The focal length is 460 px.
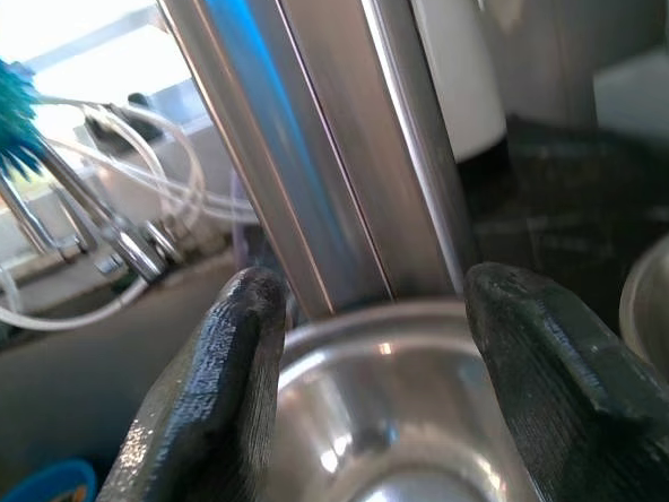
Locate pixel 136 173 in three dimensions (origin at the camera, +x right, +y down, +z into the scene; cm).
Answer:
(-19.6, -7.7, 43.8)

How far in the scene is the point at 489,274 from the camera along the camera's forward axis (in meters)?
0.091

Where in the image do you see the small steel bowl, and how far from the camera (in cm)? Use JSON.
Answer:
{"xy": [418, 481], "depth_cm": 18.1}

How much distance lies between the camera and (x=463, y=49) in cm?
37.1

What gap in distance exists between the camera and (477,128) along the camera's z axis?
395 mm

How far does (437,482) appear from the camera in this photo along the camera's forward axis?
0.178 metres

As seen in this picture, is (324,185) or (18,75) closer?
(324,185)

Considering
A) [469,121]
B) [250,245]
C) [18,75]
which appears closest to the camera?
[18,75]

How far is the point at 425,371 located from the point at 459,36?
28.8cm

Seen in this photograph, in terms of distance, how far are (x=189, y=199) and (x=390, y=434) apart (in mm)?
266

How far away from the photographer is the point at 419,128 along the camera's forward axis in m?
0.219

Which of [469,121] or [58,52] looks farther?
[58,52]

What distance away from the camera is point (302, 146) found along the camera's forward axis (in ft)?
0.709

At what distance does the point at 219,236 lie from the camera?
51.5 centimetres

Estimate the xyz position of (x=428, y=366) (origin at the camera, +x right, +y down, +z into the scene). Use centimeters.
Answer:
(4.3, 5.3, 20.5)

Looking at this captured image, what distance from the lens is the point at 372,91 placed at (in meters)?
0.207

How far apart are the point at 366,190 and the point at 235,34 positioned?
9.4 centimetres
